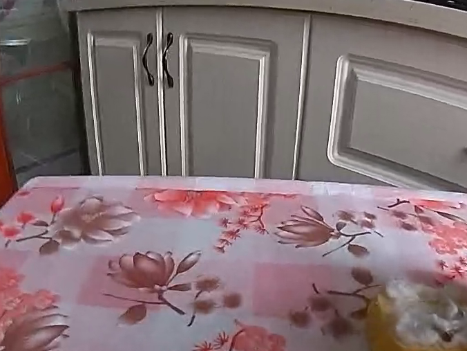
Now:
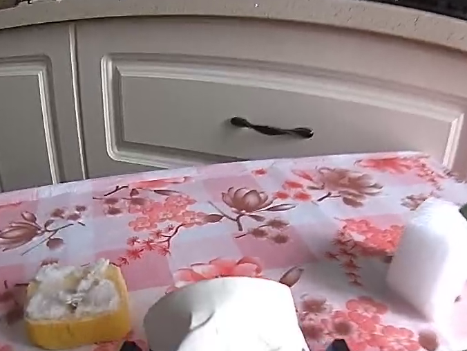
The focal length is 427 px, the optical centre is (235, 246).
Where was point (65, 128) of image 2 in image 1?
[282, 121]
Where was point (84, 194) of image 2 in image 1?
[366, 200]
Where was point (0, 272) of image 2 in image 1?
[303, 272]
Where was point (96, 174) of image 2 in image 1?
[307, 174]
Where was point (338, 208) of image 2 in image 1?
out of view
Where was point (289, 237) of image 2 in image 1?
out of view
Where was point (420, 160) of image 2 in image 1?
out of view
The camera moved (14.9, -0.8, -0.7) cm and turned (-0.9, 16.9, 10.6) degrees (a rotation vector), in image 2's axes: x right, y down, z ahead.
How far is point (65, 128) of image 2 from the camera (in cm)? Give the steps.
Match in image 1: (282, 121)
Lens distortion: too large to triangulate
Depth by eye ≈ 77.6 cm
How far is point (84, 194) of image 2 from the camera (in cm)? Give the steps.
Match in image 1: (366, 200)
Lens distortion: too large to triangulate
Depth by eye ≈ 41.6 cm
